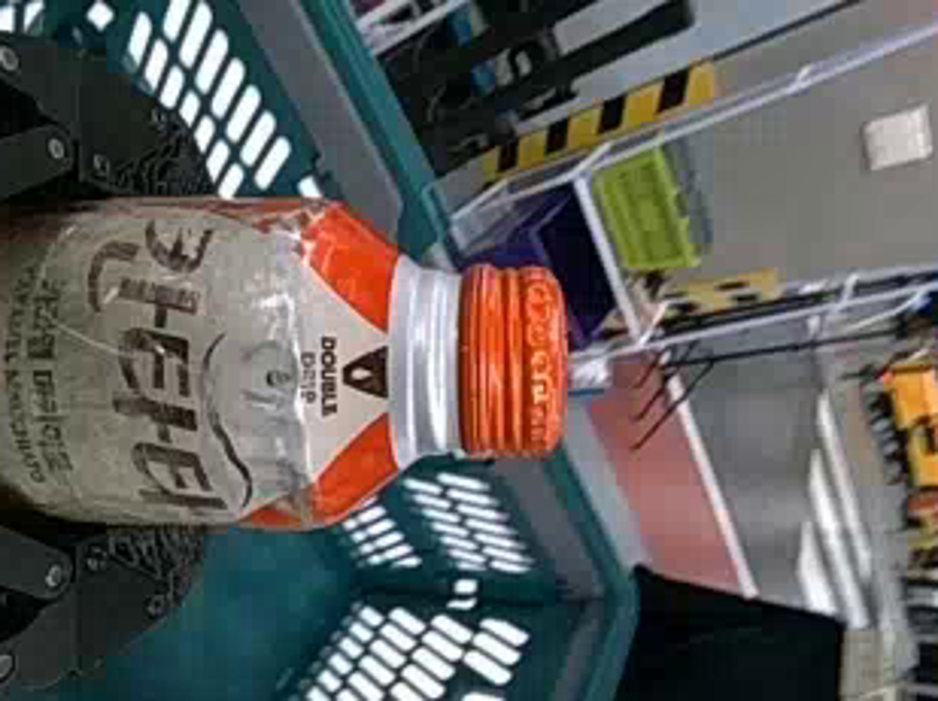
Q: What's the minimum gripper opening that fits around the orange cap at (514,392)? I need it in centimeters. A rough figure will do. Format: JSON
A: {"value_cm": 2}
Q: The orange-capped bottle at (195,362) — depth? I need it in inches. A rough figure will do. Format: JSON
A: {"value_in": 5}
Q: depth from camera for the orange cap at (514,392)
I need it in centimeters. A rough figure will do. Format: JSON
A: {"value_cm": 13}
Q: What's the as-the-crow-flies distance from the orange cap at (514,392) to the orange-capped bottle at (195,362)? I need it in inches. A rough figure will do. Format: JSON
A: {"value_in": 2}
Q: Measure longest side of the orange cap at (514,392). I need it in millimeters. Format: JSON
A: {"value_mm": 37}
